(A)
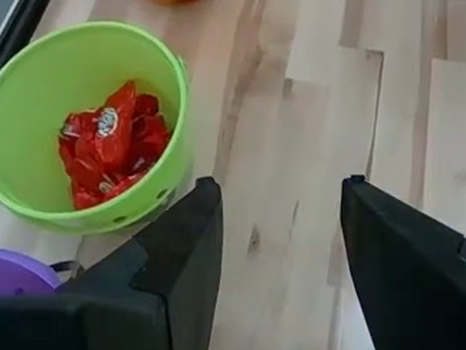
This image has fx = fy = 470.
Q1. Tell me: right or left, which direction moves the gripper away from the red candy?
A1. right

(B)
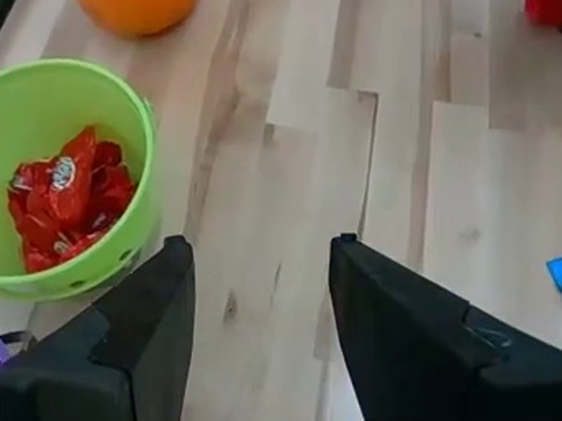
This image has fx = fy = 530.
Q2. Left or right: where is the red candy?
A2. left

